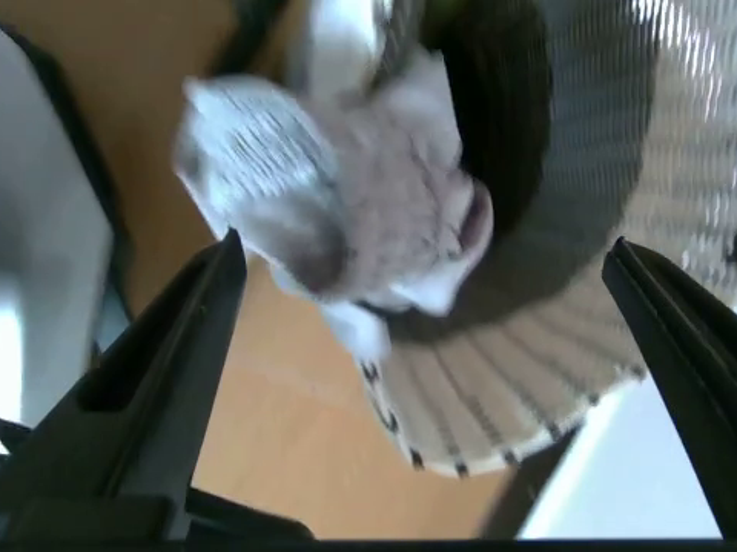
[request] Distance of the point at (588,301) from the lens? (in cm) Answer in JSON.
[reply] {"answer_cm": 41.8}
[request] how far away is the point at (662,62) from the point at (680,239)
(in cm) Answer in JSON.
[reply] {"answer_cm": 15.2}
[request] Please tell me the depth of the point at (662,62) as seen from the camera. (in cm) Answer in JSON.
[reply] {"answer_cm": 40.1}
